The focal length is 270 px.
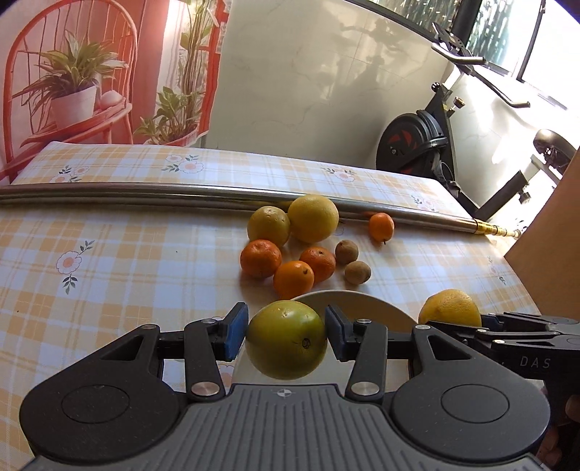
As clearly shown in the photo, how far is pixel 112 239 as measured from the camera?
0.822ft

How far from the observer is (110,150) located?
37.3 cm

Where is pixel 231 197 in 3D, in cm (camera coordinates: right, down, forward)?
(-6.4, -5.9, 31.3)

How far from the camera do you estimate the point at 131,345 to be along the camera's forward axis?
80mm

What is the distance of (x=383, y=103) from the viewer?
134.4 cm

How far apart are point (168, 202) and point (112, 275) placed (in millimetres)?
112

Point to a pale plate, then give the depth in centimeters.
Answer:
(381, 312), 24.6 centimeters

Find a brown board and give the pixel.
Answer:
(551,225)

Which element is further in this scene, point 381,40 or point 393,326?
point 381,40

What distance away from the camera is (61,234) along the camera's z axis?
231 millimetres

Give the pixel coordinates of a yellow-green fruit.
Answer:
(269,225)

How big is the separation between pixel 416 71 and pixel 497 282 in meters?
1.443

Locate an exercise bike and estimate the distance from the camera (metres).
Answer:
[417,145], 1.110 metres

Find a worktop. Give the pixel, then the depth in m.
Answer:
[109, 275], 0.221 m

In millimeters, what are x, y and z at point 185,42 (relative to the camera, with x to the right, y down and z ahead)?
(-338, -692, 677)

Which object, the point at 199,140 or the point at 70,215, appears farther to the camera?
the point at 199,140

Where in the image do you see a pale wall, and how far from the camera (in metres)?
(326, 91), 1.250 metres

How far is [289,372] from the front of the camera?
0.120m

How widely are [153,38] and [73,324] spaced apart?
2.613 ft

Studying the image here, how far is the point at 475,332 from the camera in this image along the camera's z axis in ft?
0.480

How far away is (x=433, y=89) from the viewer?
3.197ft

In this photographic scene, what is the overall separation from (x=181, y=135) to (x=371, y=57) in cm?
106.4

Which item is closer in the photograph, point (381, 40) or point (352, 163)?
point (381, 40)
